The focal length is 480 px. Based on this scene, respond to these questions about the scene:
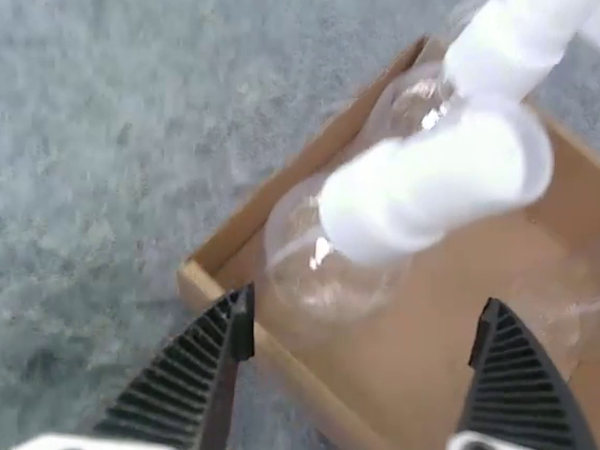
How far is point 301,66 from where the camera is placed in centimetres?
25.5

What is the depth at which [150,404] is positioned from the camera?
88 mm

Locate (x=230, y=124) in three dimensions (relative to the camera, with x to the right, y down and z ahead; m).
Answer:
(-0.034, -0.049, 0.233)

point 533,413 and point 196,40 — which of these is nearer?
point 533,413

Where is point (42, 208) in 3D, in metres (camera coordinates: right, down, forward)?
(-0.109, -0.007, 0.202)

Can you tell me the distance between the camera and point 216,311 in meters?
0.118

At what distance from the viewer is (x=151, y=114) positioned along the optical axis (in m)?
0.227

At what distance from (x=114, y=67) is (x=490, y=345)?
21.2 centimetres

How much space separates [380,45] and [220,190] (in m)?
0.131

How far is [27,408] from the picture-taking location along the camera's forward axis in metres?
0.177

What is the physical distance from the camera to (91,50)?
0.236m

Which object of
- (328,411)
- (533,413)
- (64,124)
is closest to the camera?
(533,413)

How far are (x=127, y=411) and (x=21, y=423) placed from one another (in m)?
0.119

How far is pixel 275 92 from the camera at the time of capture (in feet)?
0.806

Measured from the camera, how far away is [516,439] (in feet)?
0.262

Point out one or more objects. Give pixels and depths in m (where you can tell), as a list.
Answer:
- clear bottle [317, 263]
- cardboard box [282, 358]: 0.155 m

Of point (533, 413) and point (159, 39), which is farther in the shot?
point (159, 39)

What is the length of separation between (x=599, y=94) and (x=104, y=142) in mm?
287
